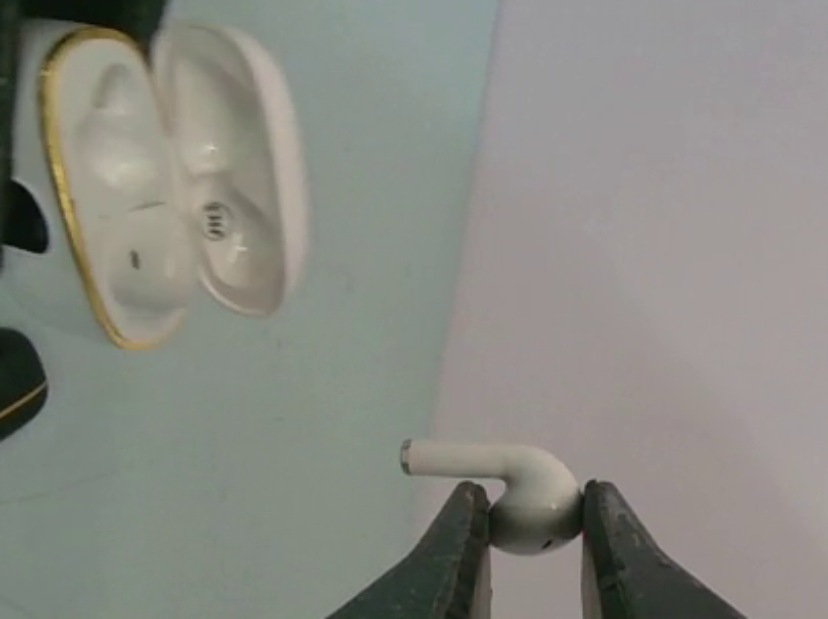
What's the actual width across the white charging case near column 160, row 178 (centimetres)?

4.5 centimetres

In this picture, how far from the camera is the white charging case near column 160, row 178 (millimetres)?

142 millimetres

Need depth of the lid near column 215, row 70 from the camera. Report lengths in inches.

5.5 inches

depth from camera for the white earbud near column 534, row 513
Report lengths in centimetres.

13.7 centimetres

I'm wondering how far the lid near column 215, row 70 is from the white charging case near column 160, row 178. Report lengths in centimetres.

2.0 centimetres

